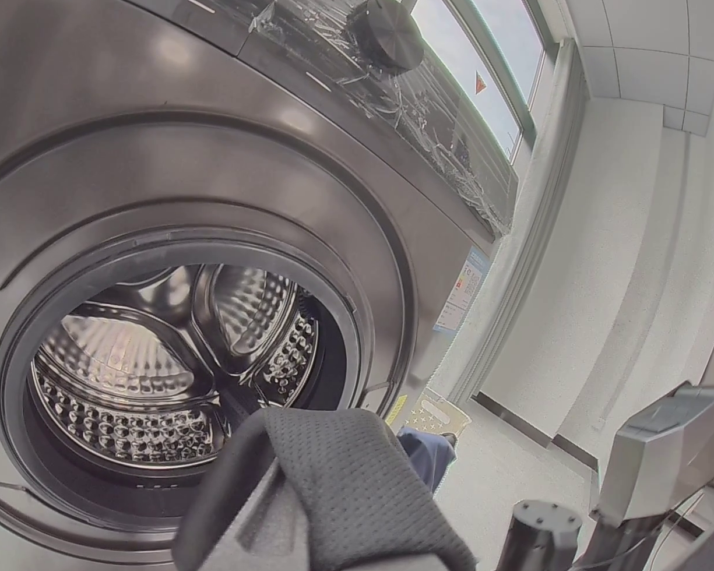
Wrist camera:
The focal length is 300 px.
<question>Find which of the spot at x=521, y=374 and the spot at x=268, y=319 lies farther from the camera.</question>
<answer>The spot at x=521, y=374.</answer>
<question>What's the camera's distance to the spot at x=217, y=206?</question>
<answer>16.7 centimeters.</answer>
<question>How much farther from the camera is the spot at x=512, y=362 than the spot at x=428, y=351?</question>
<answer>181.0 centimeters.</answer>
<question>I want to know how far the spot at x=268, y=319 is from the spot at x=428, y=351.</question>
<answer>33.6 centimeters.</answer>
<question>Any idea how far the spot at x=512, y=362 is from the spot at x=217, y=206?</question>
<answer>247.0 centimeters.</answer>
